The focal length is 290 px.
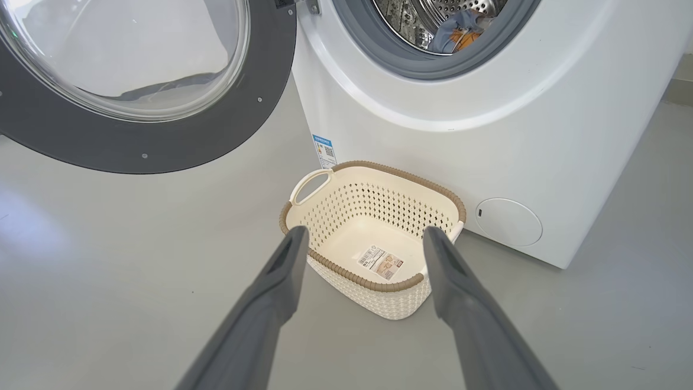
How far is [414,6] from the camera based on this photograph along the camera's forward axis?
2.044 feet

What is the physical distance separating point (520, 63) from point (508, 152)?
11.6 centimetres

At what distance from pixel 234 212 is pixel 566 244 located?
0.680m

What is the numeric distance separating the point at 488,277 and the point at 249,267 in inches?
17.59

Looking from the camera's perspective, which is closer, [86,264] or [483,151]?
[483,151]

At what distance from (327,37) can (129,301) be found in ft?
2.063

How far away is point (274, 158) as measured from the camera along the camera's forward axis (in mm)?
890

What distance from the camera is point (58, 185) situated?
1.000 m

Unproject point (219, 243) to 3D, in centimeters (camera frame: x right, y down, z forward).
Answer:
(-28.3, 10.9, 66.4)

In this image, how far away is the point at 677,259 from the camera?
441 mm

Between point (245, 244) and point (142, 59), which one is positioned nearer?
point (142, 59)

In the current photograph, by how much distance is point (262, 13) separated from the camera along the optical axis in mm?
417

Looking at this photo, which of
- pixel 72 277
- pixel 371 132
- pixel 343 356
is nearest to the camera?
pixel 343 356

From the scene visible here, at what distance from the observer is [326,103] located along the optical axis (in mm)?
579

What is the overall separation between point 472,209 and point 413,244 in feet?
0.425

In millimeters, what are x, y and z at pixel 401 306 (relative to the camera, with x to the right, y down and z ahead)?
(74, 148, 389)

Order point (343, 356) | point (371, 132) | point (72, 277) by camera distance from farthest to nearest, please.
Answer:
point (72, 277) → point (371, 132) → point (343, 356)

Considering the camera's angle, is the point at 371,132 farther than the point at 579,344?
Yes

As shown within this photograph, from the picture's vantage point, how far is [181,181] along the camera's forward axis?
2.896 feet

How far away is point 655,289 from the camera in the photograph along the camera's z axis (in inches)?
16.38

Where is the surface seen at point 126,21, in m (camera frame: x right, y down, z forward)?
(-0.253, -0.200, 0.328)

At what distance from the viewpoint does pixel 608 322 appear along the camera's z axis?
1.306 ft

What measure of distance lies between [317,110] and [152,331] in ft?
1.687
